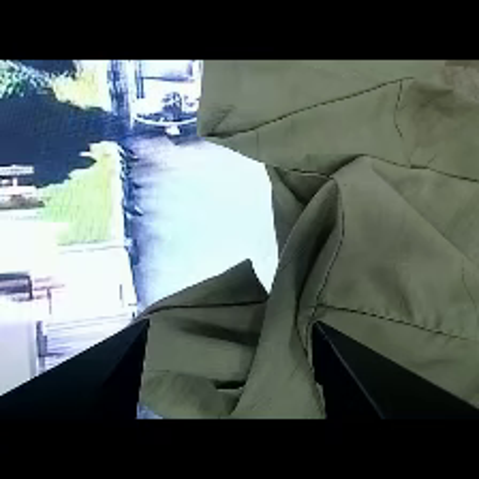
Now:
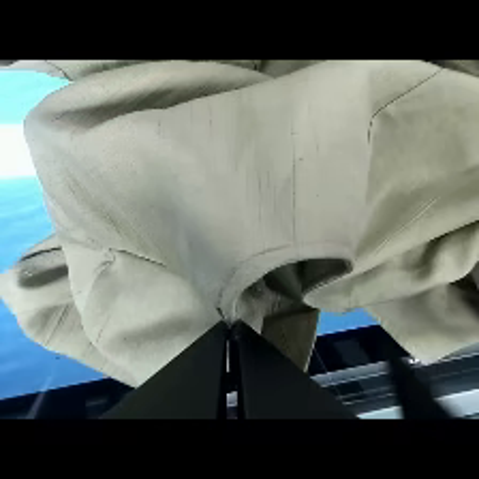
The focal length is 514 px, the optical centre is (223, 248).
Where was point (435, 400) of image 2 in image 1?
out of view
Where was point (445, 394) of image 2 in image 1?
out of view
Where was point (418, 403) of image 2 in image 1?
out of view
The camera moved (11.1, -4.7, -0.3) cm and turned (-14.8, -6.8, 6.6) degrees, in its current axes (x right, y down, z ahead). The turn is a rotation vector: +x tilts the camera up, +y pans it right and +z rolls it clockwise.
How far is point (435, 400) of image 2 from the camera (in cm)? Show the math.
In image 1: out of view, so can't triangulate
Estimated depth ≈ 40.4 cm
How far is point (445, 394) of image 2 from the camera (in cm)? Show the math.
In image 1: out of view, so can't triangulate
Estimated depth ≈ 40.5 cm
